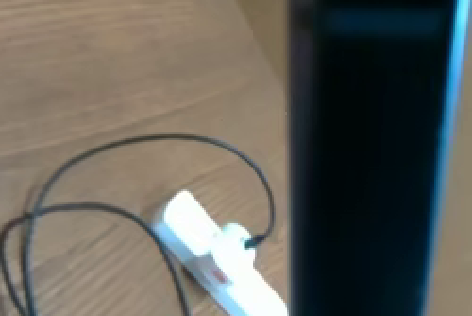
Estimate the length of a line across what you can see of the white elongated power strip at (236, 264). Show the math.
Real size ≈ 6.5 cm
Endpoints: (209, 291), (254, 248)
Size in pixels = √((254 − 209)² + (291 − 248)²) = 62 px
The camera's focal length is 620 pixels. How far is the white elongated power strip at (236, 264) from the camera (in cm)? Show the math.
Depth = focal length × real size / size in pixels = 620 × 6.5 / 62 = 65.0 cm
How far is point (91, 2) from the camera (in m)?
0.70
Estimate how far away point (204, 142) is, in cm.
77.9
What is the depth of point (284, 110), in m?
1.00
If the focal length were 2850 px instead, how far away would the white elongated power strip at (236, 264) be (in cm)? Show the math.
Depth = focal length × real size / size in pixels = 2850 × 6.5 / 62 = 298.8 cm
